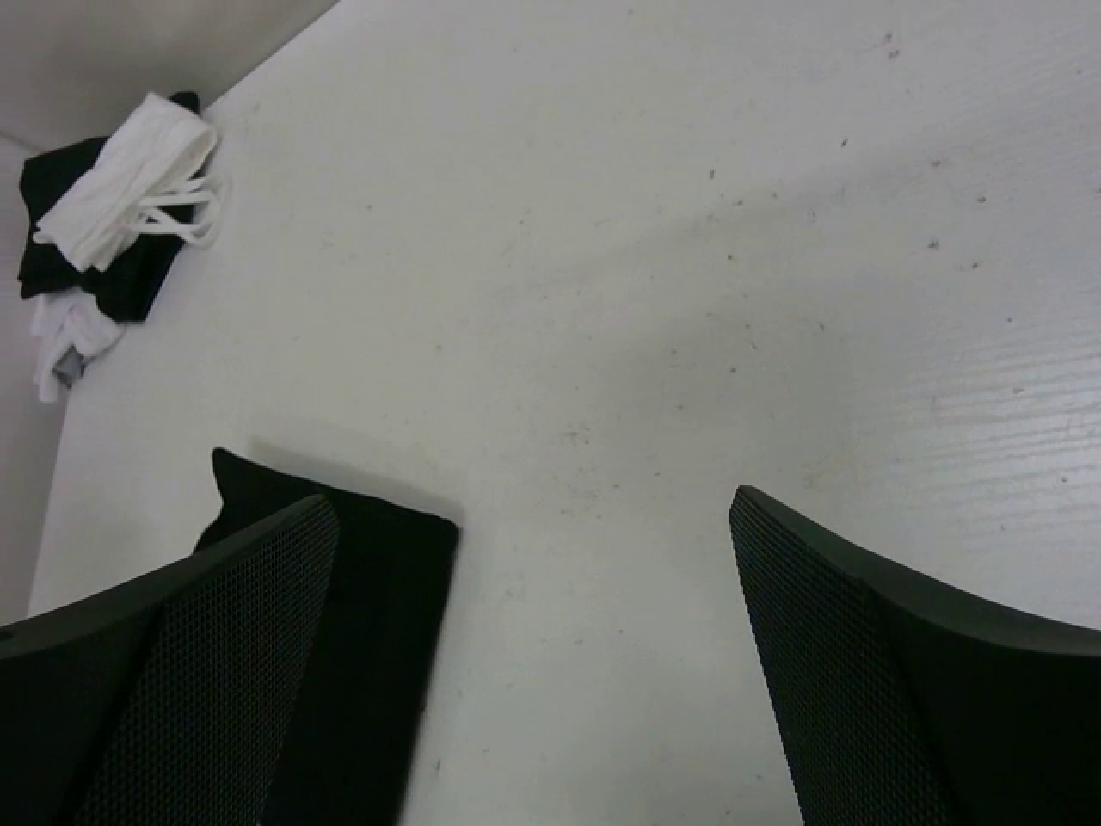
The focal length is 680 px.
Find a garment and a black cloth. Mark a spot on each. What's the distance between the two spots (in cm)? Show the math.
Garment: pixel (162, 145), depth ≈ 57.6 cm
Black cloth: pixel (124, 291), depth ≈ 58.1 cm
Gap in the image plane ≈ 13.0 cm
Depth gap = 58.1 − 57.6 = 0.5 cm
Straight-line distance = √(gap in the image plane² + depth gap²) = √(13.0² + 0.5²) = 13.0 cm
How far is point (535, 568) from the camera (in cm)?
29.3
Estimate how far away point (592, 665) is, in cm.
26.8
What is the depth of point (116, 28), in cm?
58.0
